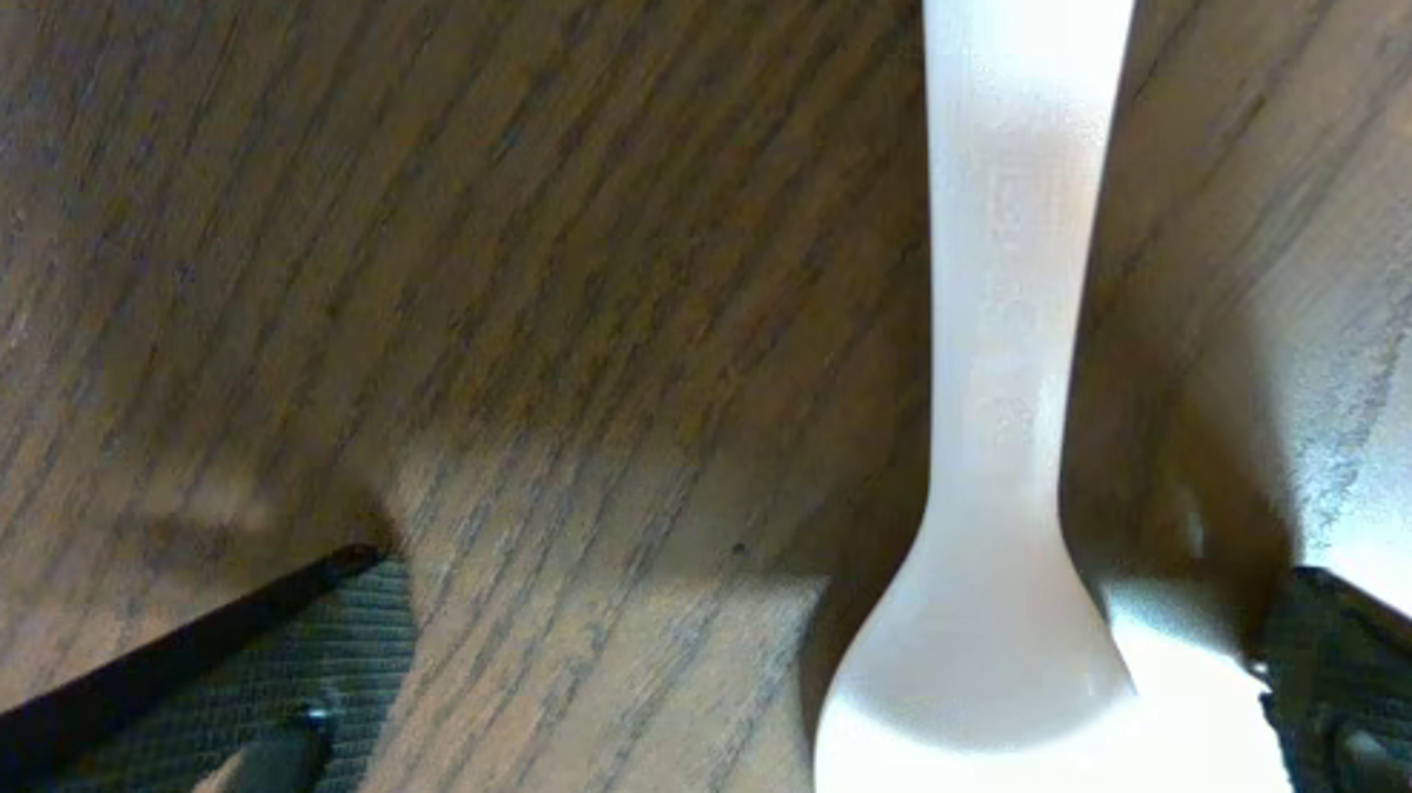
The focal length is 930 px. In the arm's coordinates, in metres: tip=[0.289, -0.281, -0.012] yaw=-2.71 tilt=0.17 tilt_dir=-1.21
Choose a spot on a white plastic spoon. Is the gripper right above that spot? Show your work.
White plastic spoon: pixel (980, 708)
Where the gripper would land: (826, 624)
Error right in the picture ≈ 0.015 m
Error up in the picture ≈ -0.006 m
Picture right, in the arm's axes = (cos(yaw), sin(yaw)) = (cos(-2.71), sin(-2.71)) = (-0.908, -0.418)
Picture up, in the arm's axes = (-sin(yaw), cos(yaw)) = (0.418, -0.908)
Move = error right · picture right + error up · picture up = 0.015 · (-0.908, -0.418) + (-0.006) · (0.418, -0.908) = (-0.016, -0.001) m
Goal = tip + move = (0.289, -0.281) + (-0.016, -0.001) = (0.273, -0.282) m
Length of the move = √((-0.016)² + (-0.001)²) = 0.016 m
Lined up (within 0.02 m)? 0.016 < 0.02, so yes
